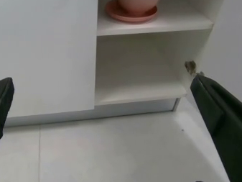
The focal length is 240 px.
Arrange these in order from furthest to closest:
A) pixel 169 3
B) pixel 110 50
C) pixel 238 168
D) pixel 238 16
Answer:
pixel 110 50 > pixel 169 3 > pixel 238 16 > pixel 238 168

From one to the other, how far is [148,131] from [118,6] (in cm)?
46.5

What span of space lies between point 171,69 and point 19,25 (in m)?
0.640

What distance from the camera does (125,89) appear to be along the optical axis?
917 mm

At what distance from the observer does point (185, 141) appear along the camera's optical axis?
0.907 m

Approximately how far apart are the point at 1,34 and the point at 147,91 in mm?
554

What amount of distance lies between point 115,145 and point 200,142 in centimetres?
31.9

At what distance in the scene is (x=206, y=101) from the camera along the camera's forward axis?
121mm

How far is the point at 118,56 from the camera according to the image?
104.6 centimetres

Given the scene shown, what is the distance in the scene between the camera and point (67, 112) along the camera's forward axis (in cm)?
85.7

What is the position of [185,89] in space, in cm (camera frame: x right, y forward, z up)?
(24.0, 93.4, 0.4)

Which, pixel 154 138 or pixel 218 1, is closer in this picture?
pixel 218 1

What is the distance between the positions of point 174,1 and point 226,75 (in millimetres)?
327

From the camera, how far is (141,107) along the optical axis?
965 millimetres

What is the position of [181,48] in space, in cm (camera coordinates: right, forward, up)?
(22.3, 93.5, 15.9)

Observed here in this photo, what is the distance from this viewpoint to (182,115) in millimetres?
996

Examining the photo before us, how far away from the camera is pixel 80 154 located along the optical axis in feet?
2.638

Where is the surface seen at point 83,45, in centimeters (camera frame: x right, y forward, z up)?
(-10.7, 66.2, 12.7)

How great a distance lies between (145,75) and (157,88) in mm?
79

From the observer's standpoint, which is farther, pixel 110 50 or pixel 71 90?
pixel 110 50

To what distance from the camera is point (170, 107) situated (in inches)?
39.82

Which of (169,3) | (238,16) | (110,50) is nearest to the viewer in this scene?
(238,16)

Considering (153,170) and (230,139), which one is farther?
(153,170)
